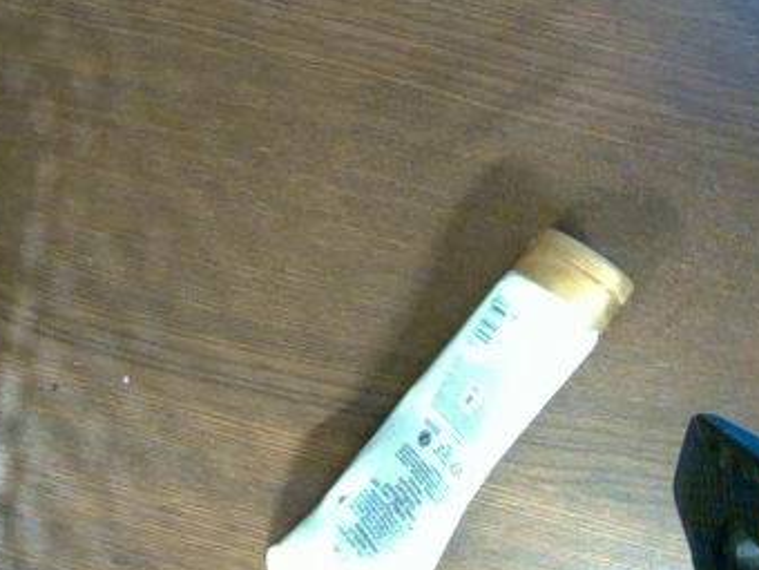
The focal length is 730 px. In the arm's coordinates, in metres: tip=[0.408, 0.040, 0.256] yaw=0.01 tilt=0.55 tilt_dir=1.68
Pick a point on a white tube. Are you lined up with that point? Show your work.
White tube: pixel (356, 559)
Spot straight below the gripper: (354, 326)
Gap right in the picture ≈ 0.002 m
Gap up in the picture ≈ -0.098 m
Picture right, in the arm's axes = (cos(yaw), sin(yaw)) = (cos(0.01), sin(0.01)) = (1.000, 0.010)
Picture up, in the arm's axes = (-sin(yaw), cos(yaw)) = (-0.010, 1.000)
Move = gap right × picture right + gap up × picture up = 0.002 × (1.000, 0.010) + (-0.098) × (-0.010, 1.000) = (0.003, -0.098) m
New position = tip + move = (0.408, 0.040) + (0.003, -0.098) = (0.411, -0.058) m
Length of the move = √(0.003² + (-0.098)²) = 0.098 m
Lined up (within 0.02 m)? 0.098 ≥ 0.02, so no
